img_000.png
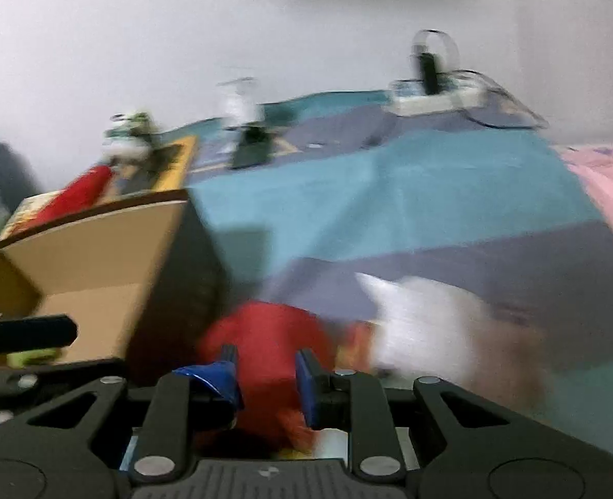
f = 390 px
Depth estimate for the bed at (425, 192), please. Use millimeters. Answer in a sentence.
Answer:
Seen from the camera, the bed at (425, 192) lies at a depth of 426 mm.
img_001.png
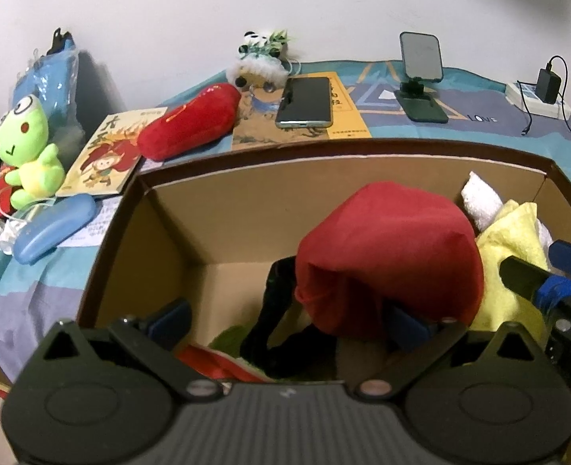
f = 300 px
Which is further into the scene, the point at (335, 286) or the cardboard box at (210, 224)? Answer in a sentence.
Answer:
Of the two, the point at (335, 286) and the cardboard box at (210, 224), the farther is the cardboard box at (210, 224).
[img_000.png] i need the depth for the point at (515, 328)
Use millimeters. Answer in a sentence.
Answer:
The estimated depth of the point at (515, 328) from the camera is 191 mm.
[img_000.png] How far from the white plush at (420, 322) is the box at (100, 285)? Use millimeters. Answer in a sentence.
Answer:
The Euclidean distance from the box at (100, 285) to the white plush at (420, 322) measures 383 mm.
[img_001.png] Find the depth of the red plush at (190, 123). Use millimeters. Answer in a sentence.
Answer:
The red plush at (190, 123) is at a depth of 352 mm.
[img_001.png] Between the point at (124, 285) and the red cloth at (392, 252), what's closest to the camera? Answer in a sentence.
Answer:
Measured from the camera, the closer of the point at (124, 285) and the red cloth at (392, 252) is the red cloth at (392, 252).
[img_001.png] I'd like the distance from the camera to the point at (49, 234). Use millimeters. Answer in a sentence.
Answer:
Measured from the camera, the point at (49, 234) is 292 mm away.
